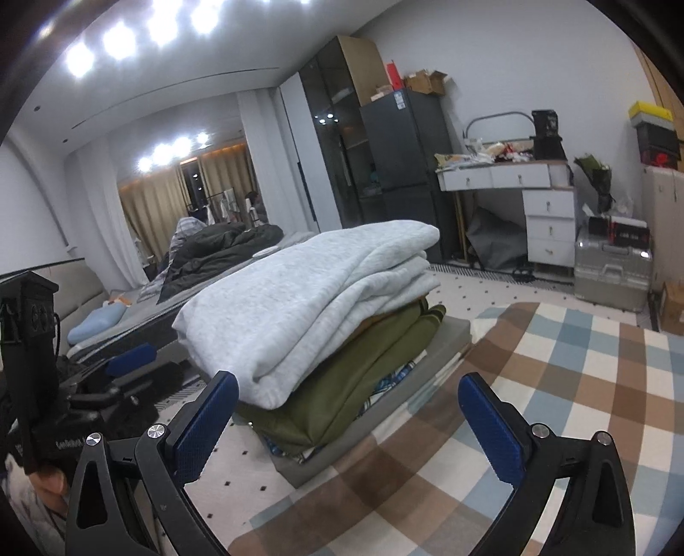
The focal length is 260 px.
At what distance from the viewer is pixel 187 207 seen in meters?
3.65

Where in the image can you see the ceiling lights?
[128,39]

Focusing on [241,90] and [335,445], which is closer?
[335,445]

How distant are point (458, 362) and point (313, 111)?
2.98 m

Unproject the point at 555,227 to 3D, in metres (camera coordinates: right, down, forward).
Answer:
(1.203, -0.413, 1.170)

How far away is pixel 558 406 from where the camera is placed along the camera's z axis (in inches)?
8.69

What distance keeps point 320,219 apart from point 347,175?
0.74 metres

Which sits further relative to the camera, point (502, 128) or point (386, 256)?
point (502, 128)

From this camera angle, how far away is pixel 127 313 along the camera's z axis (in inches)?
52.70

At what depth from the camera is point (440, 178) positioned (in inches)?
66.46

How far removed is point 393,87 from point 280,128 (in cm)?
176.8

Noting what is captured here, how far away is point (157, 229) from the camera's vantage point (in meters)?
3.45

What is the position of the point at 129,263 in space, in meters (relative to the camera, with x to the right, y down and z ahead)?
(-2.445, -0.382, 2.154)

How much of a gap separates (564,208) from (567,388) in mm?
1400

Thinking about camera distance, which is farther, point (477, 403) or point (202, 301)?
point (202, 301)

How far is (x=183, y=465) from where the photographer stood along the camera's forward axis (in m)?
0.06

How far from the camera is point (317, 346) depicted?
8.95 inches

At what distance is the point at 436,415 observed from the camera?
0.28 metres
